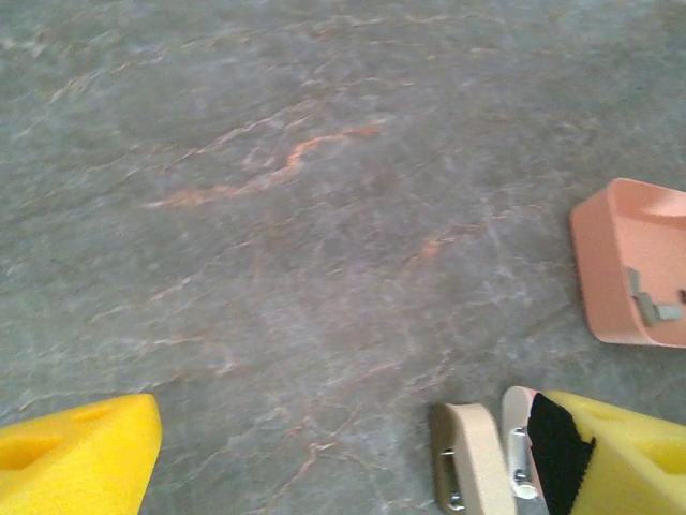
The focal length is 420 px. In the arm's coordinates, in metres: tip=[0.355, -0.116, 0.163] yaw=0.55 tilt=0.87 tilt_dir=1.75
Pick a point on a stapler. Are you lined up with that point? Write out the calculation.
Stapler: pixel (472, 461)
Spot straight below the gripper: (237, 411)
Offset right in the picture ≈ 0.121 m
Offset up in the picture ≈ -0.027 m
Picture right, in the arm's axes = (cos(yaw), sin(yaw)) = (cos(0.55), sin(0.55)) = (0.853, 0.523)
Picture up, in the arm's axes = (-sin(yaw), cos(yaw)) = (-0.523, 0.853)
Move = offset right · picture right + offset up · picture up = 0.121 · (0.853, 0.523) + (-0.027) · (-0.523, 0.853) = (0.117, 0.040) m
Target = tip + move = (0.355, -0.116) + (0.117, 0.040) = (0.472, -0.076) m
Length of the move = √(0.117² + 0.040²) = 0.124 m
Lined up (within 0.02 m)? 0.124 ≥ 0.02, so no
